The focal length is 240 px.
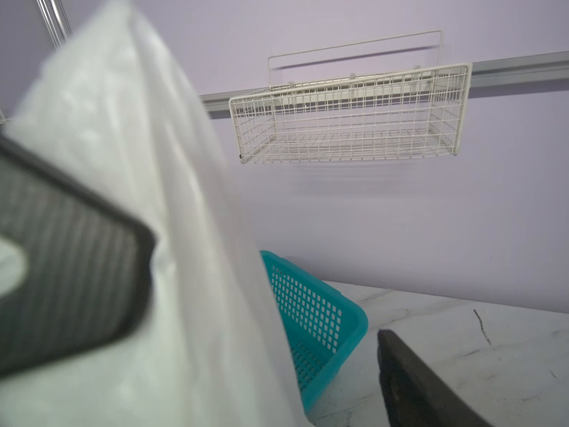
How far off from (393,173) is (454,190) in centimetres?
10.6

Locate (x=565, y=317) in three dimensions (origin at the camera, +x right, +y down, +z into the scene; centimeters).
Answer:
(49.5, 17.1, 43.0)

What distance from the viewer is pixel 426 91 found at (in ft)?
1.159

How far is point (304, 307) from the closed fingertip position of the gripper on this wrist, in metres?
0.360

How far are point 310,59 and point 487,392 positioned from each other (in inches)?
21.20

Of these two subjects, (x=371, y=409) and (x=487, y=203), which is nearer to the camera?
(x=371, y=409)

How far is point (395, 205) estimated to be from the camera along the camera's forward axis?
1.536ft

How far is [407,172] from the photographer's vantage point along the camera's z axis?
438 millimetres

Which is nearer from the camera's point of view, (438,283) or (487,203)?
(487,203)

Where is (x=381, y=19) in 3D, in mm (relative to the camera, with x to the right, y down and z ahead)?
(143, -269, 346)

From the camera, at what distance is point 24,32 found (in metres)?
0.478

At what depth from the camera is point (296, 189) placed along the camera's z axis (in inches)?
20.37

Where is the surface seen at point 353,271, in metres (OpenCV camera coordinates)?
(0.159, 0.124, 0.557)

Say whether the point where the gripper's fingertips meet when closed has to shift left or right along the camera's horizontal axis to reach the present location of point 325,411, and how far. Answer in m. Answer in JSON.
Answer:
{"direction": "right", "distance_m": 0.060}

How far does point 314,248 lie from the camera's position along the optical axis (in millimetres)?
564

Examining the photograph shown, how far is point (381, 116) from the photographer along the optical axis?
1.325 feet

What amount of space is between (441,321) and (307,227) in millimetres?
300

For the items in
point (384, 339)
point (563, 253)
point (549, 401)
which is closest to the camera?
point (384, 339)

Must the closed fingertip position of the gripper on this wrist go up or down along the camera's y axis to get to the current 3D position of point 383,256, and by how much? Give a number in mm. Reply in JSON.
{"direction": "down", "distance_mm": 38}

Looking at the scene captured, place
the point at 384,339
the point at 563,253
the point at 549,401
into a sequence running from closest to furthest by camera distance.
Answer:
the point at 384,339 → the point at 549,401 → the point at 563,253

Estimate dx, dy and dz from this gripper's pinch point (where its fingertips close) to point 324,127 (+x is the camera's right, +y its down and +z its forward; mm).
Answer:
(76, -197, 343)

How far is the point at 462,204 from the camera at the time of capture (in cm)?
43.1

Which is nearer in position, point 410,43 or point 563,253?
point 410,43

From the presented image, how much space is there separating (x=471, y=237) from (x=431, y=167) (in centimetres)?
15.2

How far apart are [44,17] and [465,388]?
1.001 meters

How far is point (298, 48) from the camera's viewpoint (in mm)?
394

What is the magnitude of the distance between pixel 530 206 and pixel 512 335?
0.676 feet
